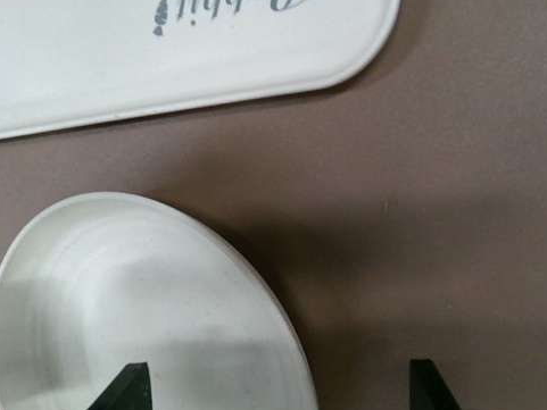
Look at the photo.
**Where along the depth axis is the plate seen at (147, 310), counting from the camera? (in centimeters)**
23.0 centimeters.

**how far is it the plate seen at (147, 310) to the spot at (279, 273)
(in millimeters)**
78 millimeters.

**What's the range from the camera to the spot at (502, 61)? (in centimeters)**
14.7 centimeters.

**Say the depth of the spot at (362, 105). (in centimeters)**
17.1 centimeters.

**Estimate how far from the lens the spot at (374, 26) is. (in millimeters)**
161 millimeters.

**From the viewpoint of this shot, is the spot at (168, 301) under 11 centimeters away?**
Nope.

